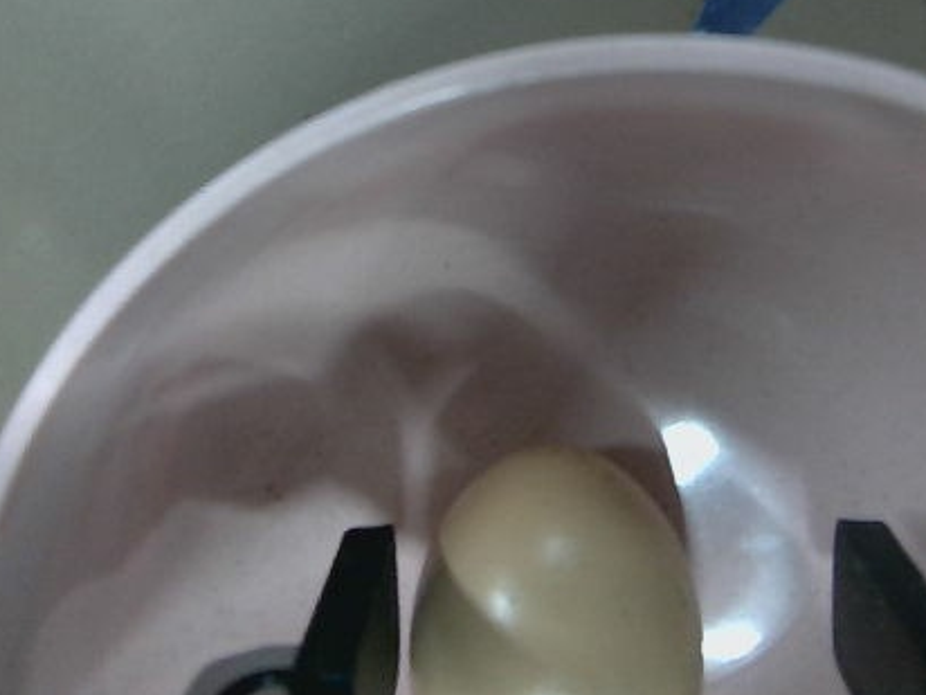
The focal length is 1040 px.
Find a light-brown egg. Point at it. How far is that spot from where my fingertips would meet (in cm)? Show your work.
Where the fingertips would meet: at (610, 577), depth ~ 16.0 cm
Light-brown egg: at (551, 617), depth ~ 13.7 cm
Forward = object depth - fingertip depth = 13.7 - 16.0 = -2.3 cm
Right of the fingertips ~ -0.9 cm
Down from the fingertips ~ -0.3 cm
Total distance = sqrt(forward**2 + right**2 + down**2) = sqrt((-2.3)**2 + (-0.9)**2 + (-0.3)**2) = 2.5 cm
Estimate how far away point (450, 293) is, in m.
0.155
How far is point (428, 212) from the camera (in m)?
0.140
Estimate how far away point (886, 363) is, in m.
0.151
